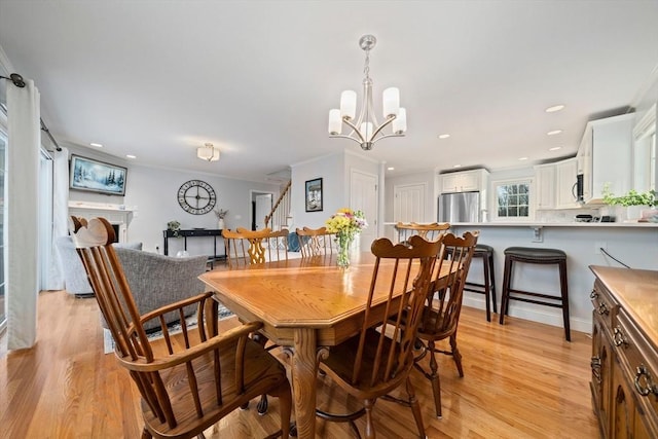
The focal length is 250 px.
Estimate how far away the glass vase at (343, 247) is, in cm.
174.8
